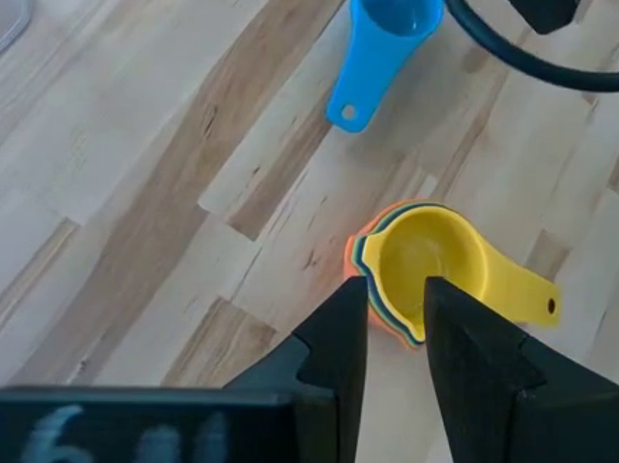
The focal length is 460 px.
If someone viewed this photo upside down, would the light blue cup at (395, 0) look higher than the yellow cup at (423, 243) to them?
no

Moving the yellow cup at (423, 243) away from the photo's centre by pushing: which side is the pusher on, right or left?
left

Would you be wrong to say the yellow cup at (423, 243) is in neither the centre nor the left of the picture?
no

